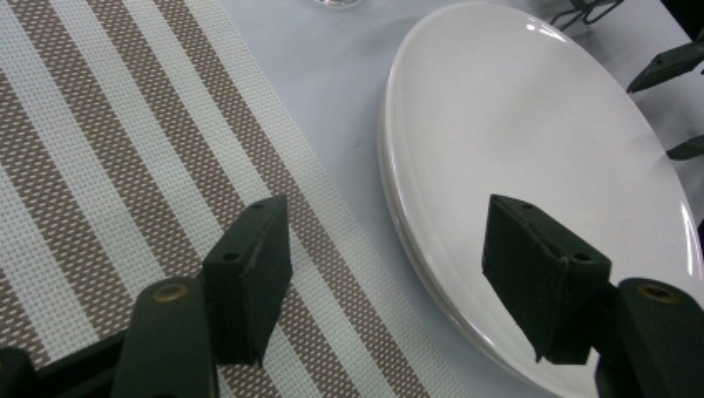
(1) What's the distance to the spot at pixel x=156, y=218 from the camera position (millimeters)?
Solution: The depth is 122 millimeters.
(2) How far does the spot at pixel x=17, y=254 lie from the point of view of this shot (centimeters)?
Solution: Roughly 10.3 centimeters.
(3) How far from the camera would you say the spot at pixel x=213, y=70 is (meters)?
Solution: Roughly 0.149 meters.
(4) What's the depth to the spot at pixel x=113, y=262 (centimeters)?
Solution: 11.2 centimeters.
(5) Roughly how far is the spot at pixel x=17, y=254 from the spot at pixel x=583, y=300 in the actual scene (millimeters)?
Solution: It's about 144 millimeters.
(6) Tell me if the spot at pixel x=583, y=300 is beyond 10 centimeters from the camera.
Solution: no
